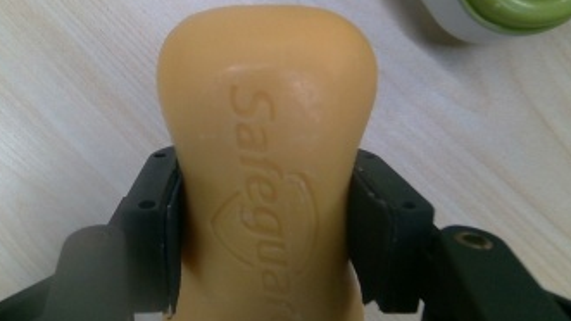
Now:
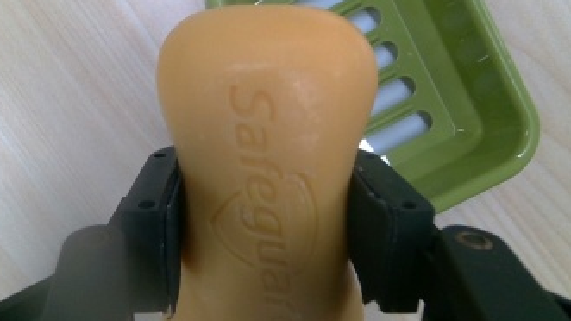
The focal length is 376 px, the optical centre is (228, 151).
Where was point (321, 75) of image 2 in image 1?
moved
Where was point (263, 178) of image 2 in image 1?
moved
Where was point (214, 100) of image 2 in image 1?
moved
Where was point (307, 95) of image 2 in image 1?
moved
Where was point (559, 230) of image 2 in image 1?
out of view
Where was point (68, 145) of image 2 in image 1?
[128, 7]
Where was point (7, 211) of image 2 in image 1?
[68, 100]
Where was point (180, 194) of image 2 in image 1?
on the gripper
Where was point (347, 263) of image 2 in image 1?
on the gripper
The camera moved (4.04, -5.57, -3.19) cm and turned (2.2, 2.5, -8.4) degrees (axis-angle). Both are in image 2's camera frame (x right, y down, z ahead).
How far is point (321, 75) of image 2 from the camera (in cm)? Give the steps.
Match in image 1: it moved, so can't triangulate
Depth ~ 6.8 cm
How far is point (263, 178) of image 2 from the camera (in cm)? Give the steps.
Match in image 1: it moved, so can't triangulate
Depth ~ 7.3 cm
